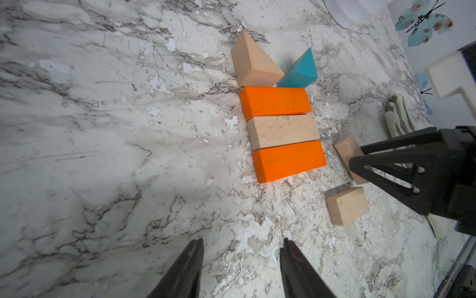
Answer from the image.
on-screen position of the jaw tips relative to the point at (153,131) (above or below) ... below
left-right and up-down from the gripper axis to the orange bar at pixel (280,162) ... right by 3.9 cm / up by 0.6 cm
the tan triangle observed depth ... 15.6 cm
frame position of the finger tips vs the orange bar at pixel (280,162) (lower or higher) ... lower
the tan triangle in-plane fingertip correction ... right by 1.6 cm / up by 8.0 cm
